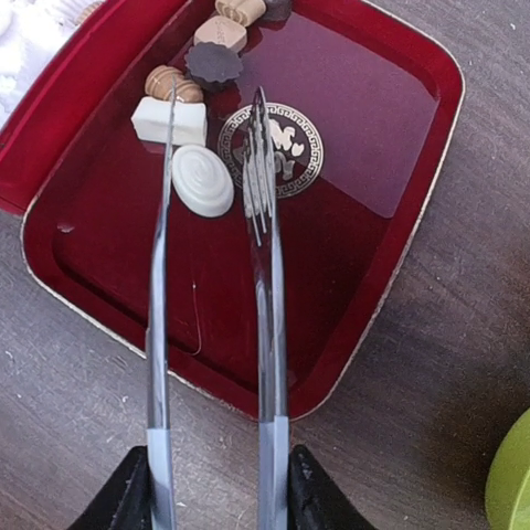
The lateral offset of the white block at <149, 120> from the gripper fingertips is 33 mm to the left.
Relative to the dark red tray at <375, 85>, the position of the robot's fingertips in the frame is lower.
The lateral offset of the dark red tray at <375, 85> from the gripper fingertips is 94 mm to the right.
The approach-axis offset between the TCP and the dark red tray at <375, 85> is 155 mm.
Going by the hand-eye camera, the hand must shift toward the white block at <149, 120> up.
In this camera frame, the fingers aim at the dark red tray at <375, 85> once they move up.
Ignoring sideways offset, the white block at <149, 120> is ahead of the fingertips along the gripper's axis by 120 mm.
